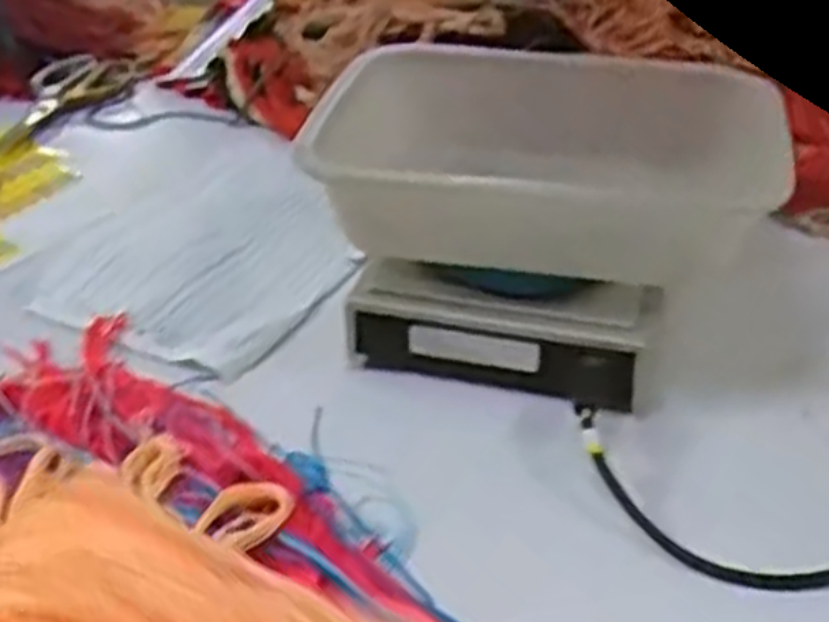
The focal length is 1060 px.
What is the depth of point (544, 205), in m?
0.612
